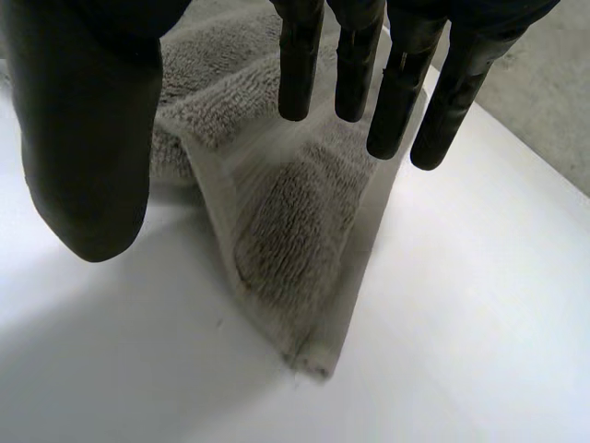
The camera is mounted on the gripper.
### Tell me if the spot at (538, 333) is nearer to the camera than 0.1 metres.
No.

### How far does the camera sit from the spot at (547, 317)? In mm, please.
Roughly 251 millimetres.

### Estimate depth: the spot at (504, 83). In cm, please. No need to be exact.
Roughly 56 centimetres.

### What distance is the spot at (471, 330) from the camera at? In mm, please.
Roughly 205 millimetres.

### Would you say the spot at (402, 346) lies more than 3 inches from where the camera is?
Yes.

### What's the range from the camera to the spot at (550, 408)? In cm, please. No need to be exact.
Roughly 19 centimetres.

